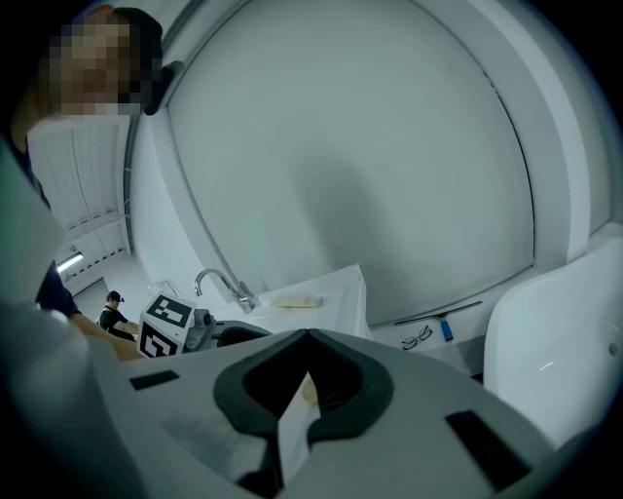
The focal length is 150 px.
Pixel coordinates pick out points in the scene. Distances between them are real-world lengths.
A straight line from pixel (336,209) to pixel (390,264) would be 290 mm long.
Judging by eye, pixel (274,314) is 499 mm from the camera.
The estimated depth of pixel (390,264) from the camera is 512 mm.
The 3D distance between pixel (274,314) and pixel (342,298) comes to 262 mm.
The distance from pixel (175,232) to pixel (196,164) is 426 mm.
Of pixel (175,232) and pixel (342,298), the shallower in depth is pixel (342,298).
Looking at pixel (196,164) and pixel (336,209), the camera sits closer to pixel (336,209).
